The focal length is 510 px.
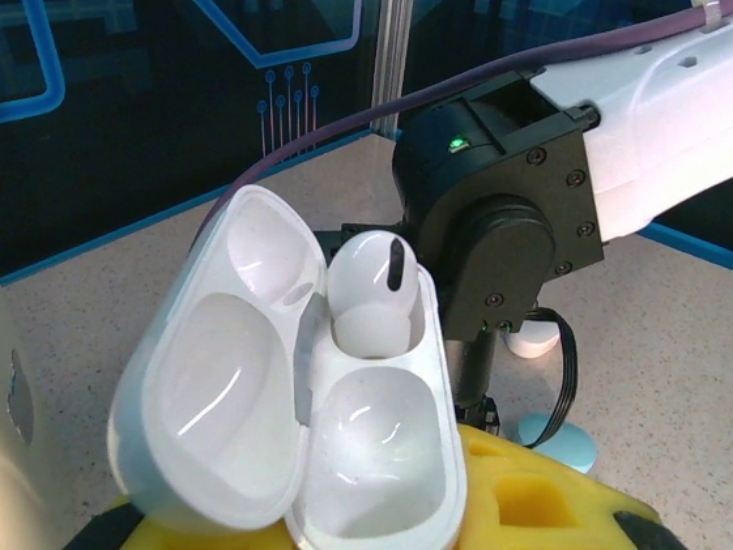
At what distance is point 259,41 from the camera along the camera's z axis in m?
0.67

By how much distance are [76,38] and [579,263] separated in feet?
1.74

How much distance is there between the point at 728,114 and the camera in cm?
16.7

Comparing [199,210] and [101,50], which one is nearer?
[101,50]

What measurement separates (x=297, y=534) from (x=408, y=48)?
917 millimetres

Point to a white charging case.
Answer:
[387, 476]

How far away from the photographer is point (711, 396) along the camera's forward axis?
0.46m

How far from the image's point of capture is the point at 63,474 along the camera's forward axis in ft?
1.06

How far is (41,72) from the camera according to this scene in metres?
0.49

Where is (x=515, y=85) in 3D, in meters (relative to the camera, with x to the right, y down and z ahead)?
(0.059, -0.075, 0.199)

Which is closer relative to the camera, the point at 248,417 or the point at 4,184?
the point at 248,417

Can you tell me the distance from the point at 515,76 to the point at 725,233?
657 millimetres

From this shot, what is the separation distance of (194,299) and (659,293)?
0.64 m

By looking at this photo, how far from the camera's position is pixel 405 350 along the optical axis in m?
0.08

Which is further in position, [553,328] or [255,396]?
[553,328]

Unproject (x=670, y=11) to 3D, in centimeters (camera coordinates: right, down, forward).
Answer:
(38.2, -33.1, 62.1)

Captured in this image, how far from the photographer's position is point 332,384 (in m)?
0.07

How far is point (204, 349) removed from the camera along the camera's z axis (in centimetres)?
6.1
